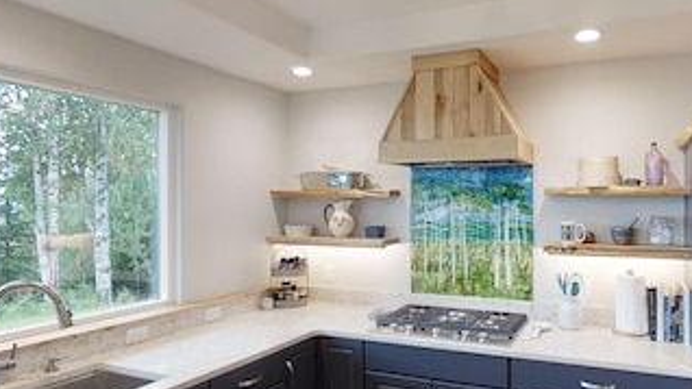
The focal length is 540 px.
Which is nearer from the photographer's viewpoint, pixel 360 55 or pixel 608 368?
pixel 608 368

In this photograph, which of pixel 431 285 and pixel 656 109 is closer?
pixel 656 109

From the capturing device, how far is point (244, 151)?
370 centimetres

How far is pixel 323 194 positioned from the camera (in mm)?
3596

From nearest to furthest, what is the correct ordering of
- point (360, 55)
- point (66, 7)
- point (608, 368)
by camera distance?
point (608, 368) → point (66, 7) → point (360, 55)

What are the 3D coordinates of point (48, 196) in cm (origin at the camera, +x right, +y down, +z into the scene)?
(-133, 4, 274)

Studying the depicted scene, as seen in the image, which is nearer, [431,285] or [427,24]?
[427,24]

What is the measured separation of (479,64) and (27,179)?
220 cm

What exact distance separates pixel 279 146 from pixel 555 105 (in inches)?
74.5

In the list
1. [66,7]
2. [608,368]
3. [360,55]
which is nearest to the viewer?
[608,368]

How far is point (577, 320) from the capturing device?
2747mm

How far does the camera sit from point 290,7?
294 centimetres

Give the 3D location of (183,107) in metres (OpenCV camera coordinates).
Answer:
(-0.87, -0.46, 3.31)

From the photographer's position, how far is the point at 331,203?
12.5ft

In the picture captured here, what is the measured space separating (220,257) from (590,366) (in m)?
2.26

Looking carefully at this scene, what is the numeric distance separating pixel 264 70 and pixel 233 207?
858 mm

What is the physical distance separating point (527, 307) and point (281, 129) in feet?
6.87

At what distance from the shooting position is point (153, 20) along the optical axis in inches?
106

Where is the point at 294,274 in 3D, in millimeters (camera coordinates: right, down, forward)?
(-328, 577, 3816)

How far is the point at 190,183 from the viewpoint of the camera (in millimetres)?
3318

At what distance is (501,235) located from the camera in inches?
125

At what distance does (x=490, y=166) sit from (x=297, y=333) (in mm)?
1489

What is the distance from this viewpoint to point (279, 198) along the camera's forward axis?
3.98m
